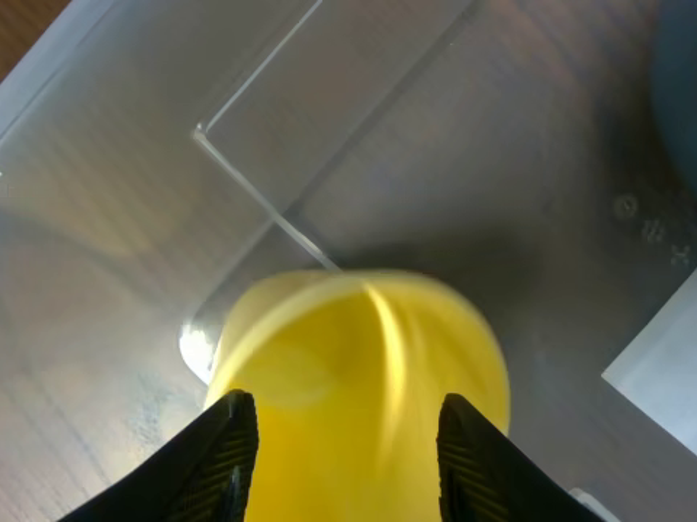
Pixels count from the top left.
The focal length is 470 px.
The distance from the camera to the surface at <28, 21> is 0.21 metres.
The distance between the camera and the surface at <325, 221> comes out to 0.20 metres.
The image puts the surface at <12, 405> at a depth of 0.21 metres.
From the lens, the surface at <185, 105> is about 0.21 metres away.
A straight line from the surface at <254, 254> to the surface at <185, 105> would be 0.07 metres long.
